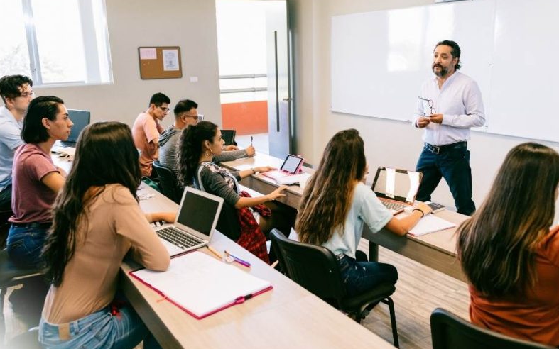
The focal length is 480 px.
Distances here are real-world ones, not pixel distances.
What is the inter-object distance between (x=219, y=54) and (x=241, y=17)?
88cm

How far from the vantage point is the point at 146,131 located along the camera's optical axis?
410 centimetres

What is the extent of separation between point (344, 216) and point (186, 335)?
0.93m

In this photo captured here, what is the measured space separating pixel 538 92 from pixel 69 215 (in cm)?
364

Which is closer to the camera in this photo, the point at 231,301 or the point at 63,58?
the point at 231,301

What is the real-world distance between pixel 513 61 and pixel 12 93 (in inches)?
149

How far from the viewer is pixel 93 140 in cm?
167

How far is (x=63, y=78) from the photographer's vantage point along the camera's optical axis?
614 cm

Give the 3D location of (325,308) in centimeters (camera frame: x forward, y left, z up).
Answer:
(150, -14, -42)

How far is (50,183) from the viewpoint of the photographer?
228cm

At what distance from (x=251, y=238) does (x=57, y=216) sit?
1.28 m

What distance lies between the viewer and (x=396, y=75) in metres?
5.14

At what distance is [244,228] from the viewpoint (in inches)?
107

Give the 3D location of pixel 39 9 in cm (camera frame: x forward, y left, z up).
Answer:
(592, 294, 202)

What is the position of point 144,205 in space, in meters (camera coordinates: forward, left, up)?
(2.69, 0.75, -0.17)

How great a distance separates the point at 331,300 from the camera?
2128mm

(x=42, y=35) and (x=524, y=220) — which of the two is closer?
(x=524, y=220)

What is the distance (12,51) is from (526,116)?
221 inches

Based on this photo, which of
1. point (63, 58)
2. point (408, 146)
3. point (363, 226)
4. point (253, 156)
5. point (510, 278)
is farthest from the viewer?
point (63, 58)

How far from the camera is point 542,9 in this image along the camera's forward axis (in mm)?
3728

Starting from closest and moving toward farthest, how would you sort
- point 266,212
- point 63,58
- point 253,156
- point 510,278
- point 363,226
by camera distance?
1. point 510,278
2. point 363,226
3. point 266,212
4. point 253,156
5. point 63,58

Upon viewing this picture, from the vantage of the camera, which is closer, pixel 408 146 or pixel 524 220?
pixel 524 220

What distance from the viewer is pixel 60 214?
1.62 m
